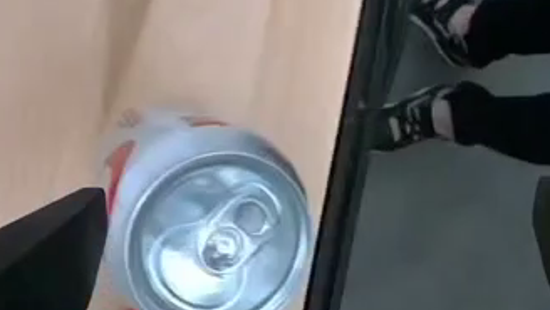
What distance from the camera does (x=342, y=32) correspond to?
295 mm

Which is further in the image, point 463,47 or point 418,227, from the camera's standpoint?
point 418,227

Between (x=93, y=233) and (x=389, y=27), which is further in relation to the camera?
(x=389, y=27)

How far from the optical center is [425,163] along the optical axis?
138.5 cm

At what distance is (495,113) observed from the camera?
1.048 meters

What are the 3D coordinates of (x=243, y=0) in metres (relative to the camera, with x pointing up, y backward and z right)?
(0.079, -0.273, -0.016)

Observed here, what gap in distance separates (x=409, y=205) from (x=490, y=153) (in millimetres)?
270

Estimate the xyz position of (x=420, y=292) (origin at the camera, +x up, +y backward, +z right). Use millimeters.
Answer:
(-352, -1441, 372)

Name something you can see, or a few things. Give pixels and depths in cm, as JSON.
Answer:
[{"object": "black rail", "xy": [356, 149], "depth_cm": 30.9}]

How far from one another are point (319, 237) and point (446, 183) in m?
1.182

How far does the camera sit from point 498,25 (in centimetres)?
110.7

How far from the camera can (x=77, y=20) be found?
0.246 meters

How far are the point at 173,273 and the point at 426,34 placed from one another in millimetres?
1225

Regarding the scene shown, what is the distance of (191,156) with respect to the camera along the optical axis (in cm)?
15.3

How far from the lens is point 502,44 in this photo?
3.668 feet

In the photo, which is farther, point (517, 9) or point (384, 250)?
point (384, 250)

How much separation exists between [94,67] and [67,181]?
2.21 inches

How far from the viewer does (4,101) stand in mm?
241
